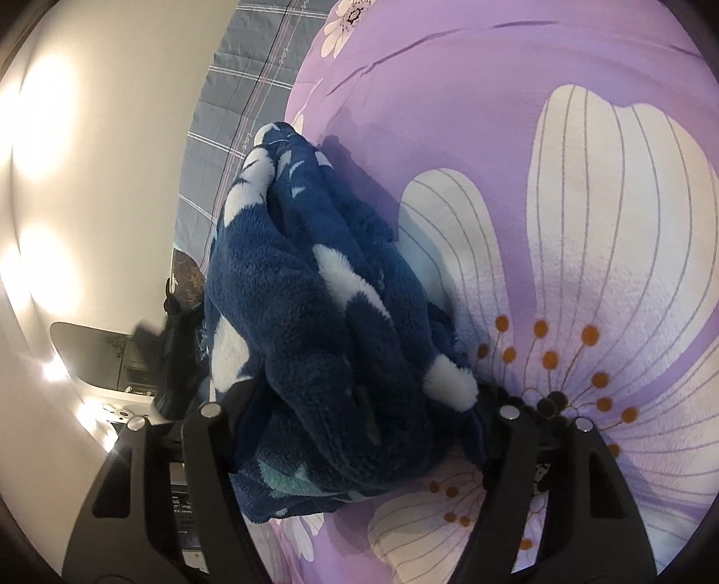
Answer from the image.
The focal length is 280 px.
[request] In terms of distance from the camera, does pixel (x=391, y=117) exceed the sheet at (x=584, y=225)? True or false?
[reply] true
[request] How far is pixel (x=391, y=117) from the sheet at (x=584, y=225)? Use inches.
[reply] 5.1
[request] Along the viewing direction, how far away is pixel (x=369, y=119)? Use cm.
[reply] 16.8
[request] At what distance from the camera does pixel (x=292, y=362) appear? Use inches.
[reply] 3.1
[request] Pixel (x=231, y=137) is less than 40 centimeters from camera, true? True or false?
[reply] false
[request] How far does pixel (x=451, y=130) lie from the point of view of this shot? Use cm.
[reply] 11.1
